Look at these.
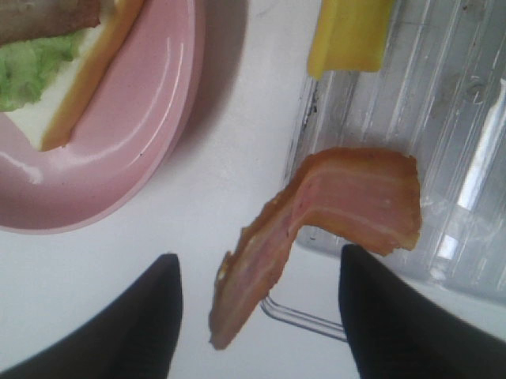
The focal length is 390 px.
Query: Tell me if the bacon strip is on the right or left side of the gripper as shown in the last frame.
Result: Right
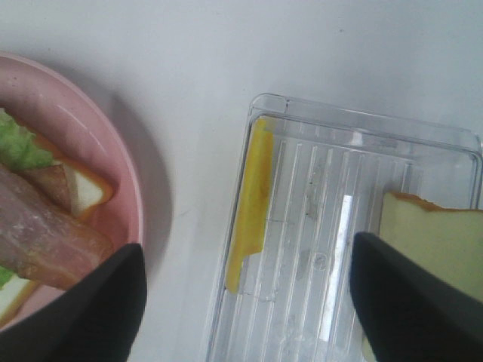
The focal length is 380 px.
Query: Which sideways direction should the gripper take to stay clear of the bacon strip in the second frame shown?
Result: Right
